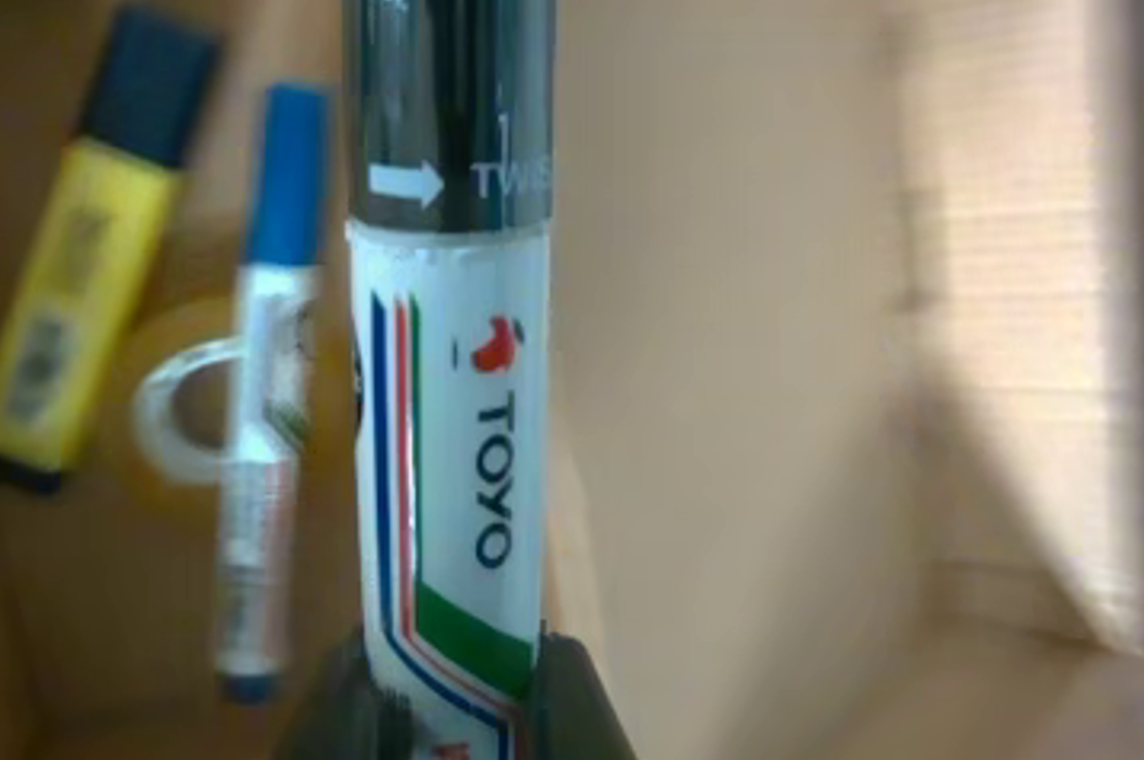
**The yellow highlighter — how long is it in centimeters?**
11.6

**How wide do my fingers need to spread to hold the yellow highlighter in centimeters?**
2.6

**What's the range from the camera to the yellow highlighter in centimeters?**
23.7

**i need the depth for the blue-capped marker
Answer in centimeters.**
24.0

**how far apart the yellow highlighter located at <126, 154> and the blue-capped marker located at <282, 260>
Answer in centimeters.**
4.3

